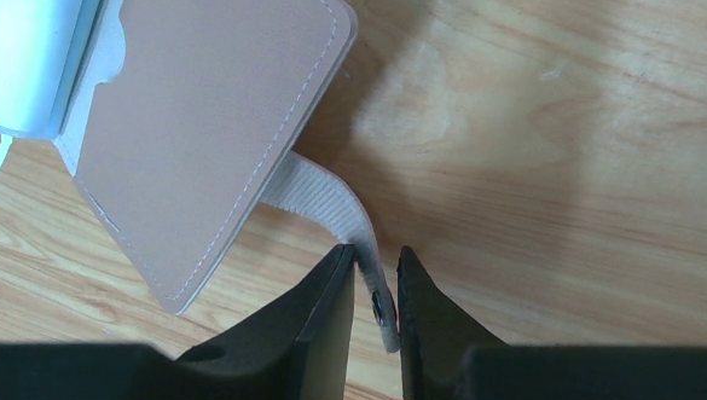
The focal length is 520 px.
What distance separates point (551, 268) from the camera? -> About 13.9 centimetres.
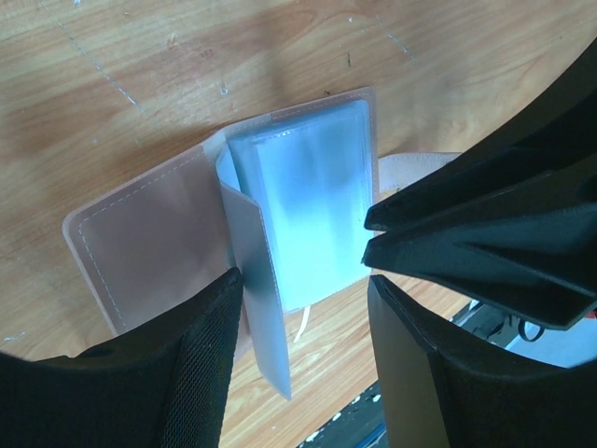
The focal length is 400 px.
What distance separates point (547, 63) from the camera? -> About 28.0 centimetres.
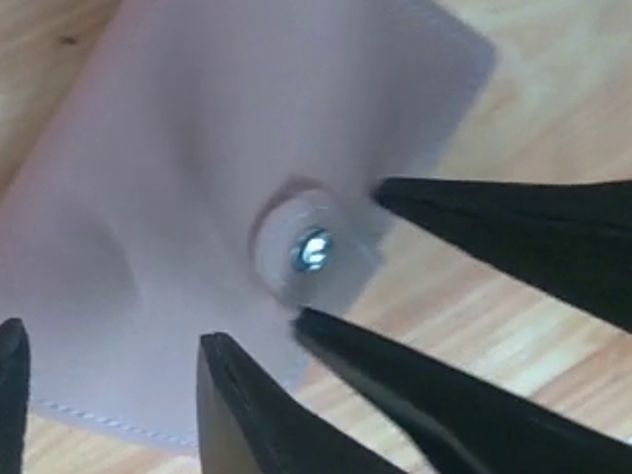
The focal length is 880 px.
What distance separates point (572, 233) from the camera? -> About 15.1 centimetres.
